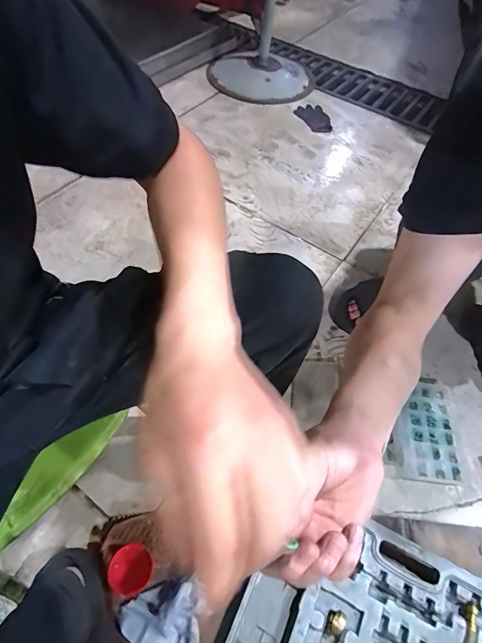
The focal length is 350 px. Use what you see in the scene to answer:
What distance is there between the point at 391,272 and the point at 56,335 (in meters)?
0.42

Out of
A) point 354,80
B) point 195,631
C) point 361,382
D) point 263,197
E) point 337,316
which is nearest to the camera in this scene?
point 361,382

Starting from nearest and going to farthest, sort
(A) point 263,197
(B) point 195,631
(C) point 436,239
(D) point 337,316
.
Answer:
(C) point 436,239, (B) point 195,631, (D) point 337,316, (A) point 263,197

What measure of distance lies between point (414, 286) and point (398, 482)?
438 millimetres

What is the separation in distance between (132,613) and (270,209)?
3.278 ft

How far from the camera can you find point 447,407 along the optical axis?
772mm

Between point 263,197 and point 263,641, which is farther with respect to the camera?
point 263,197

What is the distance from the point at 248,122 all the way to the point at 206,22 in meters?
0.80

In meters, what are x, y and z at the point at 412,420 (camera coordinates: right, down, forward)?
(0.364, 0.210, 0.751)

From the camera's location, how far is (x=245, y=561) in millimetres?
155

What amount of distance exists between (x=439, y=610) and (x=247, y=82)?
1.81m

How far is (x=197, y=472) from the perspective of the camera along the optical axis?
0.495 feet

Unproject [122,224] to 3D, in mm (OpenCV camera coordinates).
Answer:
(-342, -279, 1016)

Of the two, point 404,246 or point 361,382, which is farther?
point 404,246

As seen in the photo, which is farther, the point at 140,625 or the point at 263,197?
the point at 263,197

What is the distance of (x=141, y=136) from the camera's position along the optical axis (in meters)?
0.25

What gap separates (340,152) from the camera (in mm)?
1286

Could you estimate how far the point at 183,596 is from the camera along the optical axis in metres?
0.55

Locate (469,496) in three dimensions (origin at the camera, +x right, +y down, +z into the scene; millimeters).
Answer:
(446, 341, 690)

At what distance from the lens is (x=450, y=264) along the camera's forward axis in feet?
1.45

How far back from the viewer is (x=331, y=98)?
1.42 metres

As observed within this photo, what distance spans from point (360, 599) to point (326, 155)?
1.28m

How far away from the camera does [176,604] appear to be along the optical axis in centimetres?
53.2
